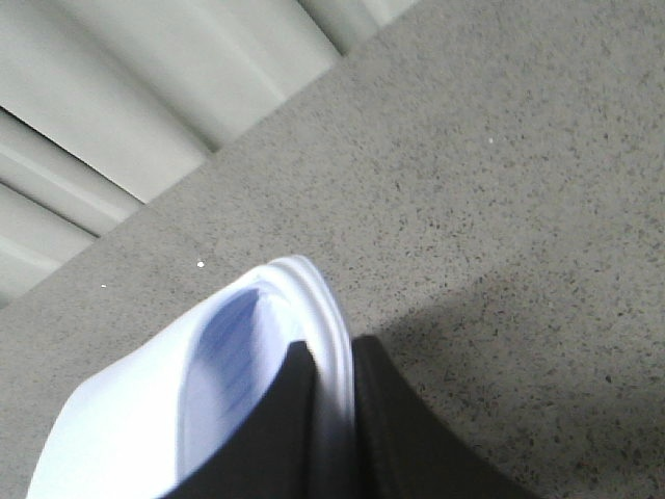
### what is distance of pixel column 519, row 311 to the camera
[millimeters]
258 mm

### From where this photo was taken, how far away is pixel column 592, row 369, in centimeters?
22.6 cm

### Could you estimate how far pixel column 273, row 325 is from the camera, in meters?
0.156 m

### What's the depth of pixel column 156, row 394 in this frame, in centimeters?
16.3 cm

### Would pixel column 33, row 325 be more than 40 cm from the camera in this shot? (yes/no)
Yes

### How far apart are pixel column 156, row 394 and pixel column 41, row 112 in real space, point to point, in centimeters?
40.9 cm

